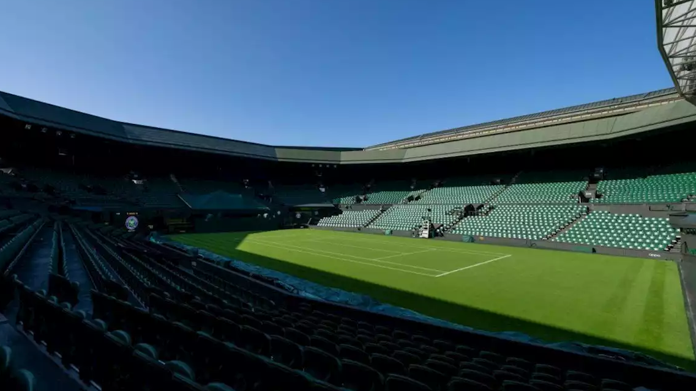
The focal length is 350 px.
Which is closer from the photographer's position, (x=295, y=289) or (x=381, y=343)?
(x=381, y=343)

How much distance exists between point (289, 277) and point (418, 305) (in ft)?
19.2

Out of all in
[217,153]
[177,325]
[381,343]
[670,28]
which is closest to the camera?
[177,325]

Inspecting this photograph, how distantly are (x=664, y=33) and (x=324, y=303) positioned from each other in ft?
63.1

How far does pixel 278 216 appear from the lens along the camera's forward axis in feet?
147

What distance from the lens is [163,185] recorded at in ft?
139

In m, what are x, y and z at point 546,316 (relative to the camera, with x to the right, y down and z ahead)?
(5.74, 3.51, 10.46)

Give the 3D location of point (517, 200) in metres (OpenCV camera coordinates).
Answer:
(16.02, 0.47, 34.00)

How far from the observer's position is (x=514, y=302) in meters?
12.0

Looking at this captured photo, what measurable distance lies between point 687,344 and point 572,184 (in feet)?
93.3

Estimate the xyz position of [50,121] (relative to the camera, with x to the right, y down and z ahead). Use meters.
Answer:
(-24.88, -6.18, 28.91)

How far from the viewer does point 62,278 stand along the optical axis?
19.1ft

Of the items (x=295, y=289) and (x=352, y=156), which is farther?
(x=352, y=156)

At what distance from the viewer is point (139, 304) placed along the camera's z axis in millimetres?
7255

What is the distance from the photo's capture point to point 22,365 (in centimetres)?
378

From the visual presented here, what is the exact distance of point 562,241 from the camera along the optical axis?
25222 mm

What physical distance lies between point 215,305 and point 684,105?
31780mm

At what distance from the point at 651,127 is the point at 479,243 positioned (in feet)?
48.1

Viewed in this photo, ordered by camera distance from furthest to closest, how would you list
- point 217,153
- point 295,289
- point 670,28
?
point 217,153
point 670,28
point 295,289

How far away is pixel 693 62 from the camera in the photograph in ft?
58.6

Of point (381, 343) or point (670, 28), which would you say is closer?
point (381, 343)

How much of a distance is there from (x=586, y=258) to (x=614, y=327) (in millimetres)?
13239

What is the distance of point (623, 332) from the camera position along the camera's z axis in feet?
30.3
